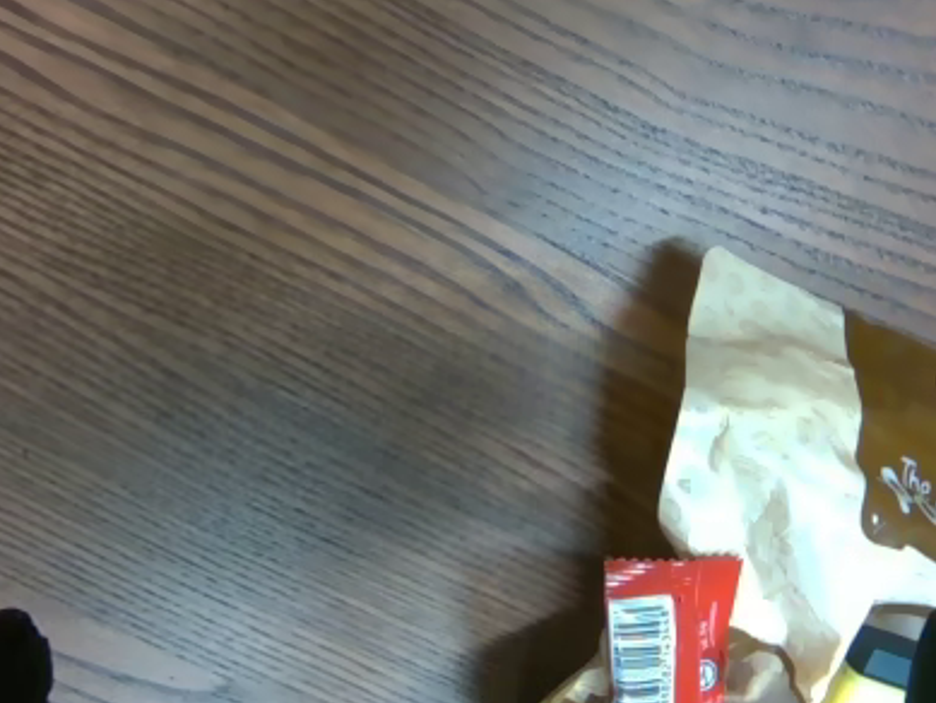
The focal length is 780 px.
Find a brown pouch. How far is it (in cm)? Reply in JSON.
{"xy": [874, 473], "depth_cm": 18.2}
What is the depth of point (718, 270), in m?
0.193
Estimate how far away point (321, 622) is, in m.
0.237
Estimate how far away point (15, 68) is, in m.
0.200
